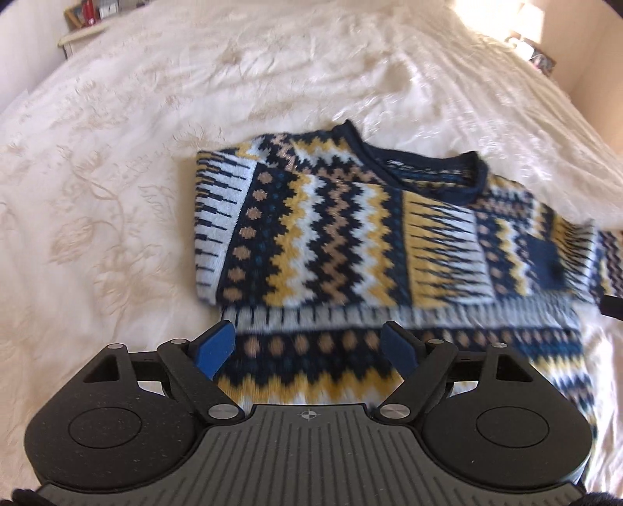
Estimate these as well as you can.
Taking point (370,379) as the closer one, how much farther is point (415,223)? Use a full sentence. Answer: With point (370,379) set to zero depth, point (415,223) sits at 7.3 centimetres.
So how far away from us is the cream bedspread at pixel (116,155) in this picture? Use a full sentence. (Use N/A if it's out of view.) Answer: In camera coordinates, the cream bedspread at pixel (116,155) has a depth of 25.1 centimetres.
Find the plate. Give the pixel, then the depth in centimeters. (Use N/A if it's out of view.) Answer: N/A
what is distance of the knitted sweater at pixel (350,233) to the camera
Use a full sentence. (Use N/A if it's out of view.) Answer: In camera coordinates, the knitted sweater at pixel (350,233) has a depth of 23.9 centimetres.
Point (181,384) — depth? Use a full sentence. Answer: Seen from the camera, point (181,384) lies at a depth of 7.0 centimetres.
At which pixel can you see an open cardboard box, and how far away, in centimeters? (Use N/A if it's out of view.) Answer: N/A
